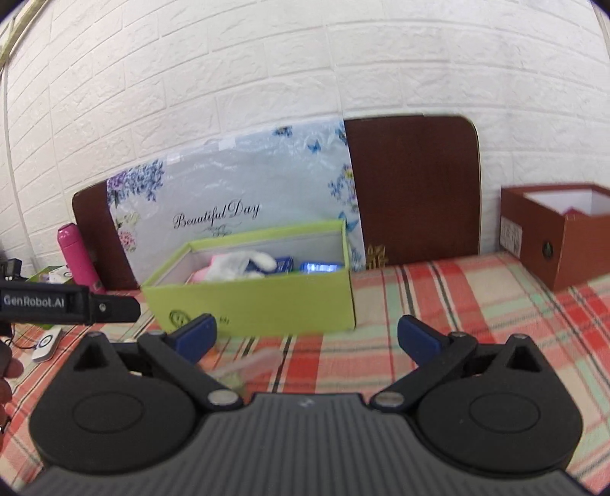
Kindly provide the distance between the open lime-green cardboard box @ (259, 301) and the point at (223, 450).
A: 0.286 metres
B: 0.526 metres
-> A: 0.286 metres
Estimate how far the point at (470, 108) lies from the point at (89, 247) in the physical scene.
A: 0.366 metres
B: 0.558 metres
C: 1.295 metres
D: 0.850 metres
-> D: 0.850 metres
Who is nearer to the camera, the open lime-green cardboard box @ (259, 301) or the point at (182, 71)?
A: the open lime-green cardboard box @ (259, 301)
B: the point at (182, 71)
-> A: the open lime-green cardboard box @ (259, 301)
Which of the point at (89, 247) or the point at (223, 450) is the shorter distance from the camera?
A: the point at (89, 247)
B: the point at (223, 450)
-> B: the point at (223, 450)
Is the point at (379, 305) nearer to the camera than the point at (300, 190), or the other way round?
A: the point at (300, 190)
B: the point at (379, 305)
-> B: the point at (379, 305)
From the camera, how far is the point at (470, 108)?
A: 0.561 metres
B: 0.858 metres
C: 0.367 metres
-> C: 0.367 metres
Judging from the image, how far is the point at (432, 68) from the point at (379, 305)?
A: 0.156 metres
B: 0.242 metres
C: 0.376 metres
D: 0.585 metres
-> C: 0.376 metres
